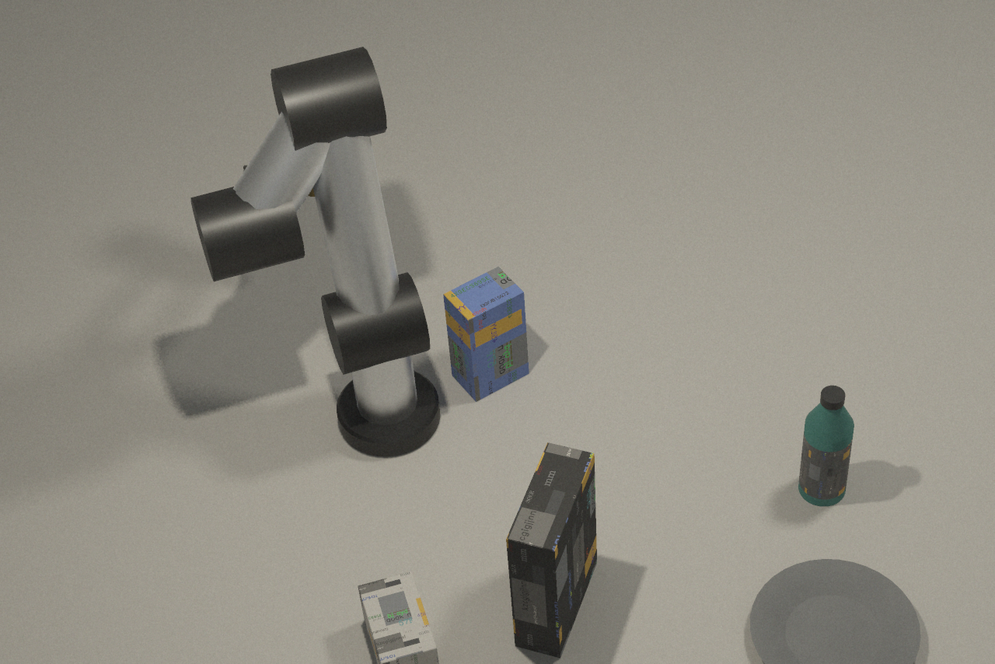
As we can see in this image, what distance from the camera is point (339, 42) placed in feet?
10.148

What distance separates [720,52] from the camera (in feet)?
9.894

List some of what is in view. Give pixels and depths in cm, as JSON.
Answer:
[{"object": "box", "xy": [487, 333], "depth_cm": 242.5}]

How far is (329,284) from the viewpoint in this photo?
8.795ft

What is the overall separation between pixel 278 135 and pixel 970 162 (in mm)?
1168

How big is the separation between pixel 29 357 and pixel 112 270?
0.199 metres

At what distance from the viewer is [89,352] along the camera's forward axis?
2611mm

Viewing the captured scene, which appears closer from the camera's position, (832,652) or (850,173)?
(832,652)

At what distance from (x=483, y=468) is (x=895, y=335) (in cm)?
62.0

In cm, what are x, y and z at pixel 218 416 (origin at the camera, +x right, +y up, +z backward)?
(-38.9, -11.8, -251.1)

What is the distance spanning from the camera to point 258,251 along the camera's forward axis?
220.0 centimetres

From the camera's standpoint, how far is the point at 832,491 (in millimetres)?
2323

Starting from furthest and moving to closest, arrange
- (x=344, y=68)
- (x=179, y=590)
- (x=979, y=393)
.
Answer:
1. (x=979, y=393)
2. (x=179, y=590)
3. (x=344, y=68)

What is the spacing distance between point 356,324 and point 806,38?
1124 millimetres

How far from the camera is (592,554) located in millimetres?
2263

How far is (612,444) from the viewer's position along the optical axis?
2.437 m

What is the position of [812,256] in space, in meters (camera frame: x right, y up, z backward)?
(0.466, 0.111, -2.666)
